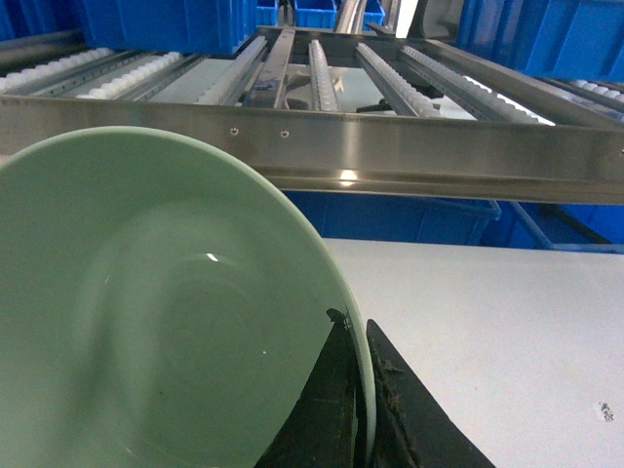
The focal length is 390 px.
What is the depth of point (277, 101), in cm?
50.2
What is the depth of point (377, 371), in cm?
7.7
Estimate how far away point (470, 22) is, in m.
1.10
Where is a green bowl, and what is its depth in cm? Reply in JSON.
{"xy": [170, 288], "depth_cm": 12.7}
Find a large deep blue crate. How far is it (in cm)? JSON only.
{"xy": [205, 26], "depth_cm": 82.5}
